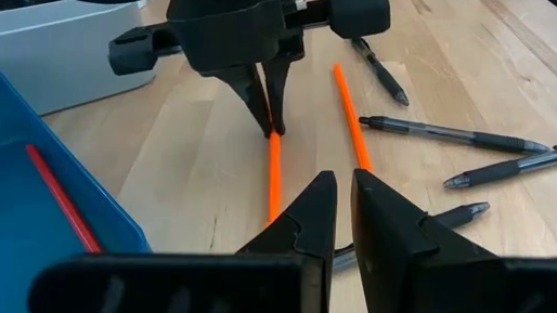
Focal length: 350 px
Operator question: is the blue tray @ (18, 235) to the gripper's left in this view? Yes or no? Yes.
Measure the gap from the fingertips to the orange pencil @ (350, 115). 0.188 meters.
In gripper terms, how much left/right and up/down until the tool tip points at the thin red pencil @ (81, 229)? Left: 0.153 meters, down: 0.078 meters.
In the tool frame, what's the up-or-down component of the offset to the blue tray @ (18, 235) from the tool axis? Down: 0.085 meters.
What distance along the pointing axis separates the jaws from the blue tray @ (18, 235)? 0.085 meters.
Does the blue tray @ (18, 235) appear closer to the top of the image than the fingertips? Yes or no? No.
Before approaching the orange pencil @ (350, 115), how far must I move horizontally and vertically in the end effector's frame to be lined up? Right: 0.021 meters, down: 0.037 meters.
